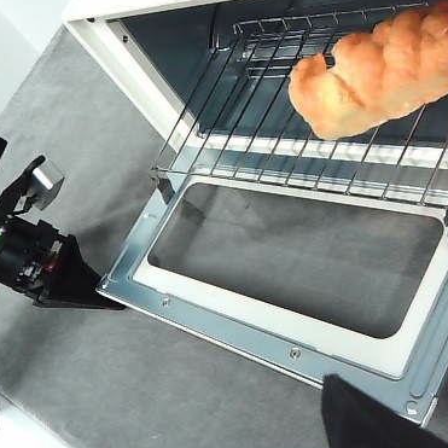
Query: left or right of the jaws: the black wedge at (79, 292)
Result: left
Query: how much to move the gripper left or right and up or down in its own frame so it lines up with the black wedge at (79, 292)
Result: left 7.2 cm, down 13.2 cm
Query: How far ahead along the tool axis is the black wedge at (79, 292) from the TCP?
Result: approx. 34.9 cm
